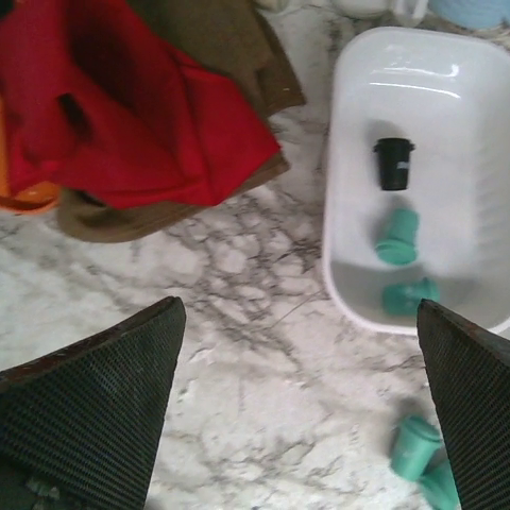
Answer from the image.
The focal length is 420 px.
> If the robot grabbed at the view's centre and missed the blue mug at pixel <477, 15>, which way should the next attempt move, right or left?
Right.
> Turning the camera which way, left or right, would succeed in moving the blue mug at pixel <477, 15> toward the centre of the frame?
Right.
